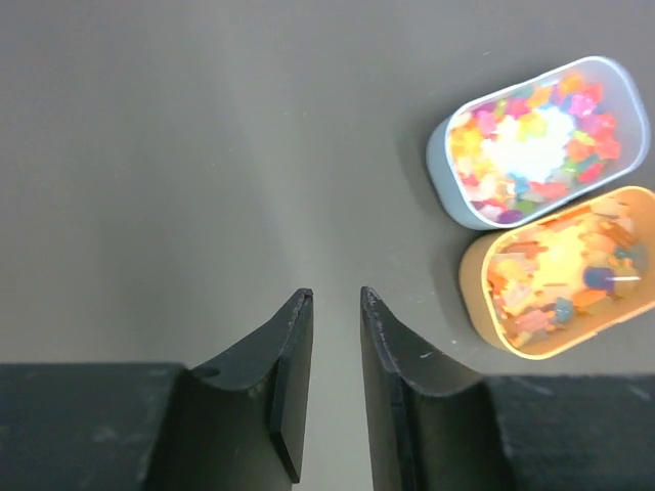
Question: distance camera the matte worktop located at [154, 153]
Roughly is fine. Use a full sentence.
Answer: The camera is separated from the matte worktop located at [154, 153] by 11 inches.

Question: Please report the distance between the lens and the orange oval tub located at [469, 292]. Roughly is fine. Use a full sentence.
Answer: In this image, the depth of the orange oval tub located at [469, 292] is roughly 13 inches.

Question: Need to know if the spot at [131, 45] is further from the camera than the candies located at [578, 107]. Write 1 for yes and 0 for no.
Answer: 0

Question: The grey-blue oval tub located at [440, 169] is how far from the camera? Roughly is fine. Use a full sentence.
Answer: Measured from the camera, the grey-blue oval tub located at [440, 169] is 12 inches away.

